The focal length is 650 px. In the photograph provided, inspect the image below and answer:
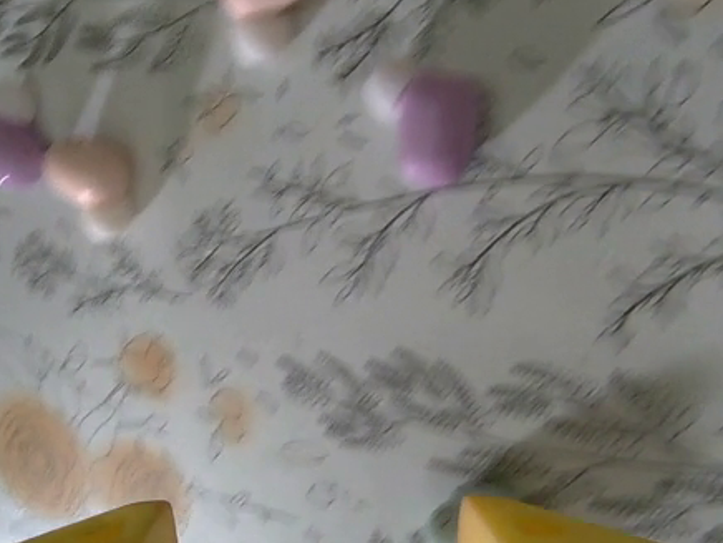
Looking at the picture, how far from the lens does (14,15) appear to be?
16.6cm

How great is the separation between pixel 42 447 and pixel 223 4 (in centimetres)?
13.9

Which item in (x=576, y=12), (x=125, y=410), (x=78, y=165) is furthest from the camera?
(x=125, y=410)

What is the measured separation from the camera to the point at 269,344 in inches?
6.11

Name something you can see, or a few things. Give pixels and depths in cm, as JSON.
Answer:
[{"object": "table", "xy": [521, 386], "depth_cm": 13.6}]

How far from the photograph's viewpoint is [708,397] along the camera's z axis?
0.409 ft

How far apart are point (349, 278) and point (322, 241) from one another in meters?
0.010

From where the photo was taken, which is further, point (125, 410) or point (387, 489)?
point (125, 410)

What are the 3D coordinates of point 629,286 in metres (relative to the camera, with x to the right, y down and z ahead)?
(0.050, 0.003, 0.126)

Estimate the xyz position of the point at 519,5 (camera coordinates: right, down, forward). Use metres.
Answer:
(0.029, -0.050, 0.124)

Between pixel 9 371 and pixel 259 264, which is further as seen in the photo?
pixel 9 371

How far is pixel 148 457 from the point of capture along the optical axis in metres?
0.175

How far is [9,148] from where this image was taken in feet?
0.522

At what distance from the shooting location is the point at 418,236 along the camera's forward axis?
13.8 cm

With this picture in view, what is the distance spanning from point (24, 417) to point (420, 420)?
4.94 inches

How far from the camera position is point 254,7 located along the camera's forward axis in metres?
0.130

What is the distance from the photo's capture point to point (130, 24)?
6.06 inches

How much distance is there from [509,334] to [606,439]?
28 millimetres
